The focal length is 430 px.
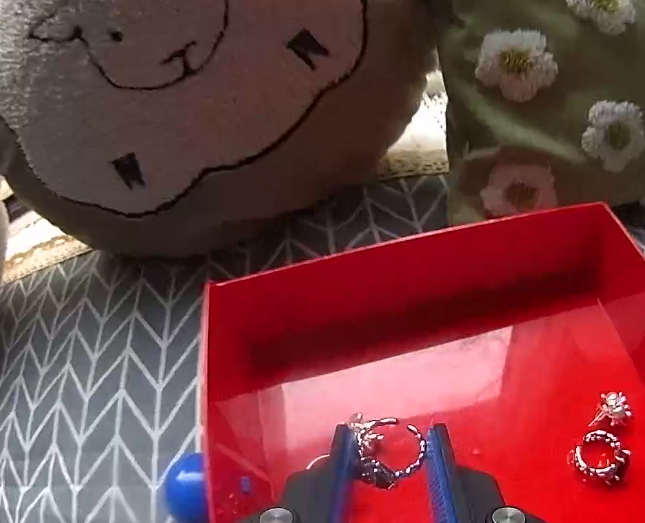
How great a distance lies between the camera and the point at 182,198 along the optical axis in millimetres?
248

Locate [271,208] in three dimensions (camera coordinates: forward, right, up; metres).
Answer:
(0.276, -0.033, 0.035)

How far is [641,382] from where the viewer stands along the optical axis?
16.5cm

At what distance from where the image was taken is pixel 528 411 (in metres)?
0.172

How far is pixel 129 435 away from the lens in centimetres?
20.9

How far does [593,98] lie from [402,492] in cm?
23.6

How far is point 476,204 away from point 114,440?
0.256m

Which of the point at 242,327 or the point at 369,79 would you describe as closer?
the point at 242,327

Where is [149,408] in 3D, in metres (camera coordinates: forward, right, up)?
(0.219, -0.102, -0.080)

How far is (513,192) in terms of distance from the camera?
0.232 m

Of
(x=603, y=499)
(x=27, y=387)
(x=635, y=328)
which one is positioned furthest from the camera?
(x=27, y=387)

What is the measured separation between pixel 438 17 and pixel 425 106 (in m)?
0.160

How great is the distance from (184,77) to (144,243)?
0.396 ft

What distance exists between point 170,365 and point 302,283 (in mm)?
103

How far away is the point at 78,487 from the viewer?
0.629 feet

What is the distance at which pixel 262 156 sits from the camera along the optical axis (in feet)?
0.805

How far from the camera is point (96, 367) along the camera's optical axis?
24.8 centimetres

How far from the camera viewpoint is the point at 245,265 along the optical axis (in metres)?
0.277

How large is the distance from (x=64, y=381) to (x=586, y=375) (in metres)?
0.323

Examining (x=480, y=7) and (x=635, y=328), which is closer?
(x=635, y=328)

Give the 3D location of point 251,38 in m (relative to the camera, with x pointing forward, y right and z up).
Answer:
(0.203, -0.041, 0.120)

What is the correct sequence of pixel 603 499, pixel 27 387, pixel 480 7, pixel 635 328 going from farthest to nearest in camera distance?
pixel 27 387 > pixel 480 7 > pixel 635 328 > pixel 603 499

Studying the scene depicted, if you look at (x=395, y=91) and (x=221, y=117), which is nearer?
(x=221, y=117)
